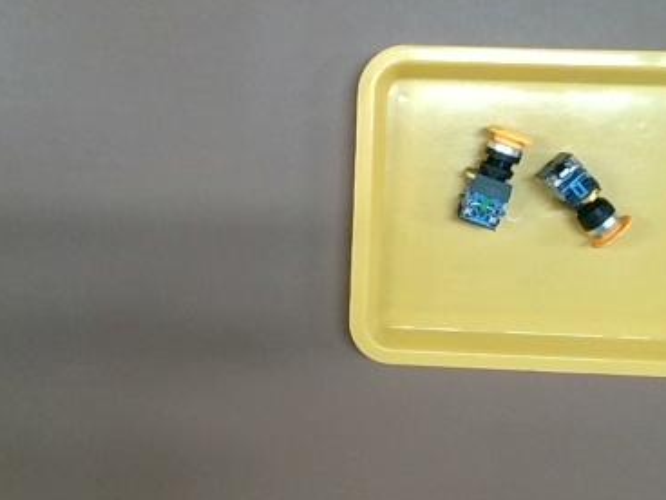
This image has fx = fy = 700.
sensor-to-surface at (294, 281) distance: 62.2cm
sensor-to-surface at (415, 53) distance: 56.0cm
sensor-to-surface at (344, 439) distance: 64.7cm
sensor-to-surface at (241, 455) distance: 65.6cm
sensor-to-surface at (402, 395) distance: 63.6cm
sensor-to-surface at (111, 192) distance: 61.6cm
